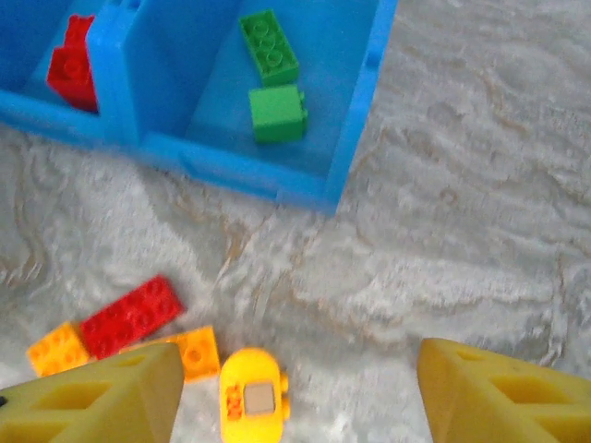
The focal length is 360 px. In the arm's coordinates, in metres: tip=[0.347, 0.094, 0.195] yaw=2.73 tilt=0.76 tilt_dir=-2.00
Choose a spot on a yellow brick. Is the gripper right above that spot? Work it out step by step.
Yellow brick: at (60, 351)
Spot straight below the gripper: (296, 346)
Error right in the picture ≈ -0.161 m
Error up in the picture ≈ -0.001 m
Picture right, in the arm's axes = (cos(yaw), sin(yaw)) = (cos(2.73), sin(2.73)) = (-0.916, 0.400)
Picture up, in the arm's axes = (-sin(yaw), cos(yaw)) = (-0.400, -0.916)
Move = error right · picture right + error up · picture up = -0.161 · (-0.916, 0.400) + (-0.001) · (-0.400, -0.916) = (0.148, -0.063) m
New position = tip + move = (0.347, 0.094) + (0.148, -0.063) = (0.495, 0.031) m
Distance to move = √(0.148² + (-0.063)²) = 0.161 m
Lined up (within 0.02 m)? 0.161 ≥ 0.02, so no
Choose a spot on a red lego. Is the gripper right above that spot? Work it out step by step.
Red lego: at (130, 318)
Spot straight below the gripper: (296, 346)
Error right in the picture ≈ -0.116 m
Error up in the picture ≈ 0.020 m
Picture right, in the arm's axes = (cos(yaw), sin(yaw)) = (cos(2.73), sin(2.73)) = (-0.916, 0.400)
Picture up, in the arm's axes = (-sin(yaw), cos(yaw)) = (-0.400, -0.916)
Move = error right · picture right + error up · picture up = -0.116 · (-0.916, 0.400) + 0.020 · (-0.400, -0.916) = (0.098, -0.065) m
New position = tip + move = (0.347, 0.094) + (0.098, -0.065) = (0.445, 0.029) m
Distance to move = √(0.098² + (-0.065)²) = 0.118 m
Lined up (within 0.02 m)? 0.118 ≥ 0.02, so no
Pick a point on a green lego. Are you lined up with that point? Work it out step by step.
Green lego: at (275, 60)
Spot straight below the gripper: (296, 346)
Error right in the picture ≈ -0.015 m
Error up in the picture ≈ 0.231 m
Picture right, in the arm's axes = (cos(yaw), sin(yaw)) = (cos(2.73), sin(2.73)) = (-0.916, 0.400)
Picture up, in the arm's axes = (-sin(yaw), cos(yaw)) = (-0.400, -0.916)
Move = error right · picture right + error up · picture up = -0.015 · (-0.916, 0.400) + 0.231 · (-0.400, -0.916) = (-0.079, -0.218) m
New position = tip + move = (0.347, 0.094) + (-0.079, -0.218) = (0.268, -0.124) m
Distance to move = √((-0.079)² + (-0.218)²) = 0.232 m
Lined up (within 0.02 m)? 0.232 ≥ 0.02, so no
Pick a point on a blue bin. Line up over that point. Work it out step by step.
Blue bin: at (175, 74)
Spot straight below the gripper: (296, 346)
Error right in the picture ≈ -0.086 m
Error up in the picture ≈ 0.193 m
Picture right, in the arm's axes = (cos(yaw), sin(yaw)) = (cos(2.73), sin(2.73)) = (-0.916, 0.400)
Picture up, in the arm's axes = (-sin(yaw), cos(yaw)) = (-0.400, -0.916)
Move = error right · picture right + error up · picture up = -0.086 · (-0.916, 0.400) + 0.193 · (-0.400, -0.916) = (0.002, -0.211) m
New position = tip + move = (0.347, 0.094) + (0.002, -0.211) = (0.349, -0.117) m
Distance to move = √(0.002² + (-0.211)²) = 0.211 m
Lined up already (within 0.02 m)? 0.211 ≥ 0.02, so no
